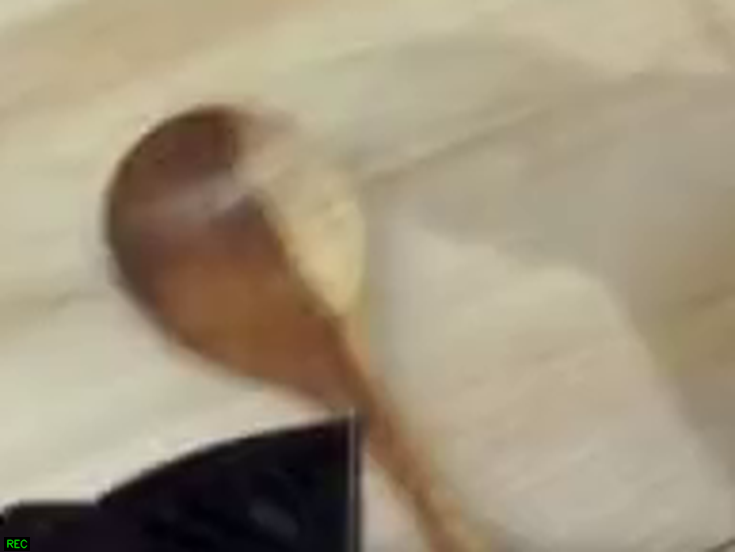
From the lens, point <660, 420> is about 38.9 centimeters away.
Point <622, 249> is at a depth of 40.8 centimeters.
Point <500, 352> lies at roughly 39.6 centimeters from the camera.
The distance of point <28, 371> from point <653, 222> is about 18.6 centimeters.
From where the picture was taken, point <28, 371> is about 39.0 centimeters away.
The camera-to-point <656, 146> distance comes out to 42.0 centimeters.
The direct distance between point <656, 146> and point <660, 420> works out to 8.6 centimeters.
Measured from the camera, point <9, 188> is 40.9 centimeters away.
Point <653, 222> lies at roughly 41.1 centimeters from the camera.
